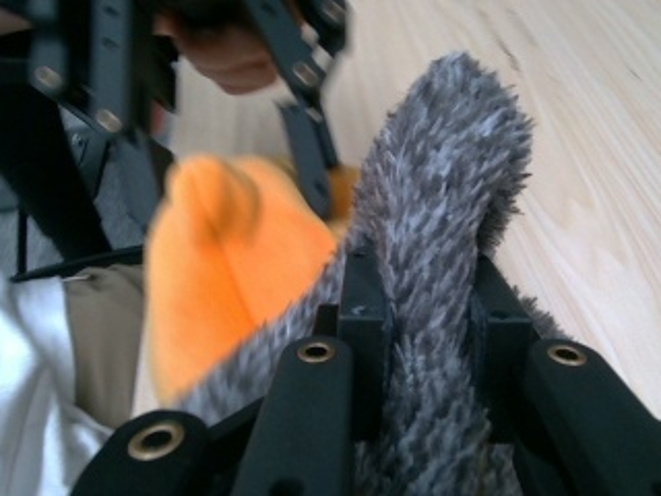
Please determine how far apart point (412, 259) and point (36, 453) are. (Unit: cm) 29.1
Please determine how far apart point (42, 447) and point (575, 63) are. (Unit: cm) 44.2
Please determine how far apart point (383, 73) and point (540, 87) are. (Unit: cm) 11.8
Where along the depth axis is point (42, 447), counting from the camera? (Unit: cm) 27.6
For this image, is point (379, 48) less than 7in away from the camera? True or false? false
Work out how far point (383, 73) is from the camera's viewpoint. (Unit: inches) 13.7
